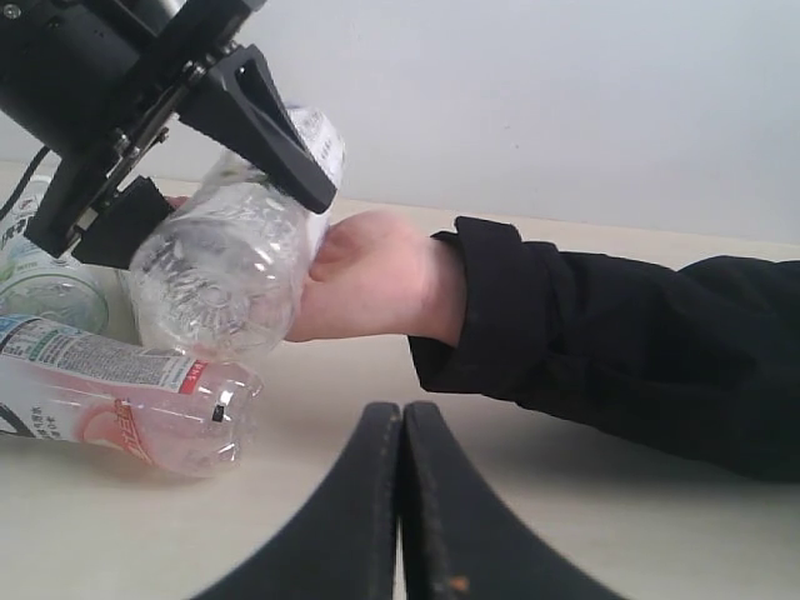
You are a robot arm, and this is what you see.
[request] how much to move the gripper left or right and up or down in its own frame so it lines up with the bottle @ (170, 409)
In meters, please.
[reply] The gripper should go 0.104 m left and 0.087 m down.
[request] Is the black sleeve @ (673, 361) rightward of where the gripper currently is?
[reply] Yes.
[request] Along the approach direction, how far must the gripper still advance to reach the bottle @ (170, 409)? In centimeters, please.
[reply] 14.8 cm or so.
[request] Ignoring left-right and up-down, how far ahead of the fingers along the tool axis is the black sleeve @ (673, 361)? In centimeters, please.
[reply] That'd be 16.6 cm.
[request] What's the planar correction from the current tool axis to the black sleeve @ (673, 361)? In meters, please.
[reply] It's 0.136 m right and 0.073 m down.
